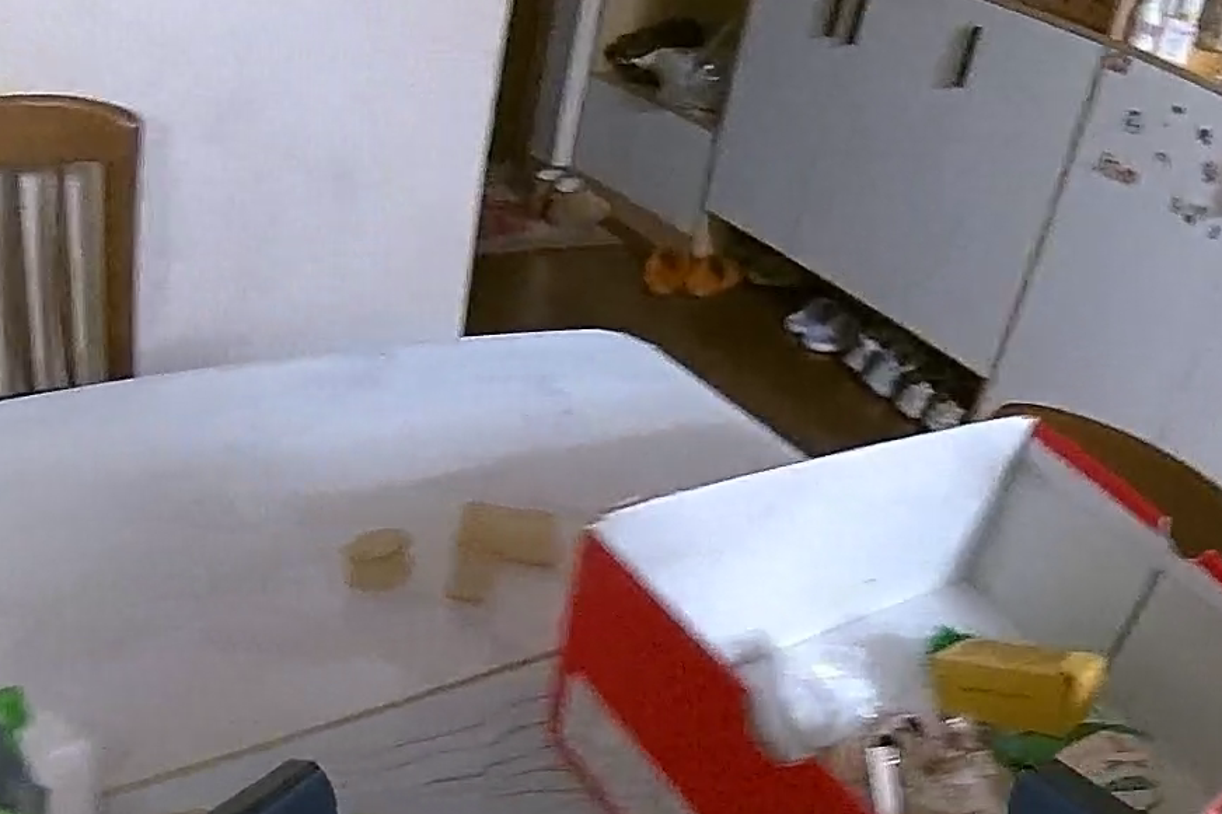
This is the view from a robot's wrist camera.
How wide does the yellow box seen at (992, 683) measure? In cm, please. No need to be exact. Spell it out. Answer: Four centimetres
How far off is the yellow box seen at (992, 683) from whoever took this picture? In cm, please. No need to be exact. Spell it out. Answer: Forty-six centimetres
